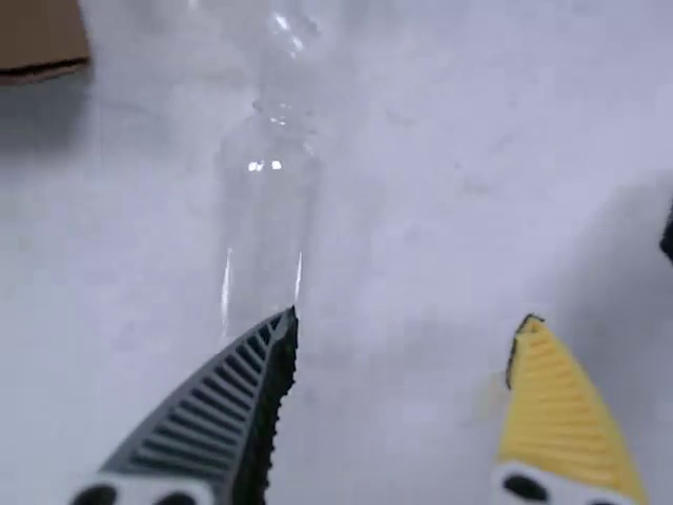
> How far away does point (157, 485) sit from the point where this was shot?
7.4 centimeters
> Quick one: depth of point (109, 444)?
28.1 centimeters
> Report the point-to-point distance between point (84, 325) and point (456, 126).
20.8 centimeters
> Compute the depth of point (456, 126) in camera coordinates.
18.4 centimeters
